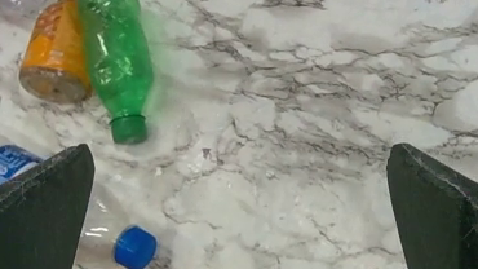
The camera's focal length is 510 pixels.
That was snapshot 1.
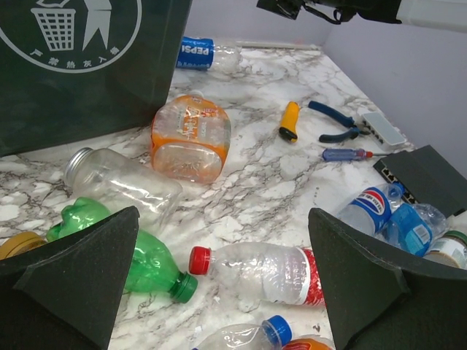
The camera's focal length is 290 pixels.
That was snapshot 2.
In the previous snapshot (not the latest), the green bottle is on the left.
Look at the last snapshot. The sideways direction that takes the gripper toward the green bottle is left.
